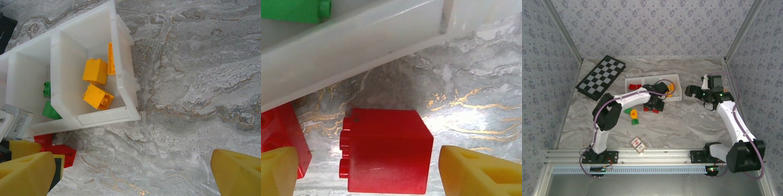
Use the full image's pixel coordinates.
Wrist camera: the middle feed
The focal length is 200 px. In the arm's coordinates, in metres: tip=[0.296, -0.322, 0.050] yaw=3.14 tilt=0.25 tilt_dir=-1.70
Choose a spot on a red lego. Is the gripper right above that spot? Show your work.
Red lego: pixel (385, 151)
Where the gripper would land: (367, 156)
Offset right in the image ≈ 0.009 m
Offset up in the image ≈ 0.002 m
Image right, in the arm's axes = (cos(yaw), sin(yaw)) = (cos(3.14), sin(3.14)) = (-1.000, 0.002)
Image up, in the arm's axes = (-sin(yaw), cos(yaw)) = (-0.002, -1.000)
Move = offset right × image right + offset up × image up = 0.009 × (-1.000, 0.002) + 0.002 × (-0.002, -1.000) = (-0.009, -0.002) m
Goal = tip + move = (0.296, -0.322) + (-0.009, -0.002) = (0.287, -0.324) m
Distance to move = √((-0.009)² + (-0.002)²) = 0.009 m
Lined up (within 0.02 m)? 0.009 < 0.02, so yes
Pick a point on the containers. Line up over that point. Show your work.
Containers: pixel (351, 55)
Where the gripper would land: (367, 156)
Offset right in the image ≈ -0.006 m
Offset up in the image ≈ 0.047 m
Image right, in the arm's axes = (cos(yaw), sin(yaw)) = (cos(3.14), sin(3.14)) = (-1.000, 0.002)
Image up, in the arm's axes = (-sin(yaw), cos(yaw)) = (-0.002, -1.000)
Move = offset right × image right + offset up × image up = -0.006 × (-1.000, 0.002) + 0.047 × (-0.002, -1.000) = (0.006, -0.047) m
Goal = tip + move = (0.296, -0.322) + (0.006, -0.047) = (0.302, -0.369) m
Distance to move = √(0.006² + (-0.047)²) = 0.047 m
Lined up before moving (within 0.02 m)? 0.047 ≥ 0.02, so no
